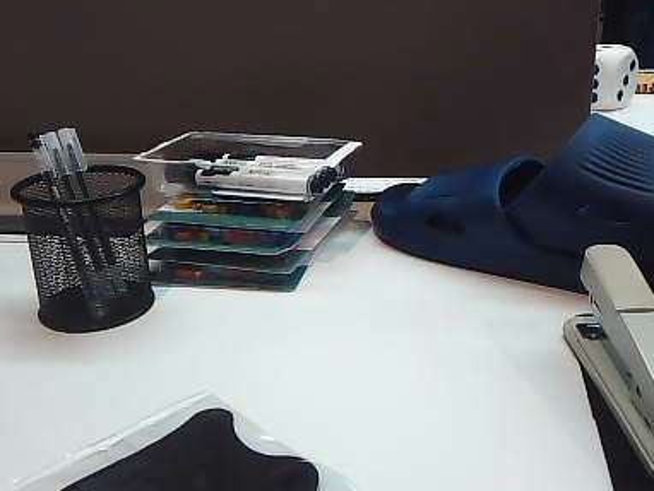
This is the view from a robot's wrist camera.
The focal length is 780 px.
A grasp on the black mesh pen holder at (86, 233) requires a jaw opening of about 3.1 in.
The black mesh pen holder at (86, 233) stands 3.8 in high.
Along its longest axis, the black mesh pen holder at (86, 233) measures 4.6 in.
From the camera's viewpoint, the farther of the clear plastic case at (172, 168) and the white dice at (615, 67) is the white dice.
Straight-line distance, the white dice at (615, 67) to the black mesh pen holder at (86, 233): 32.7 in.
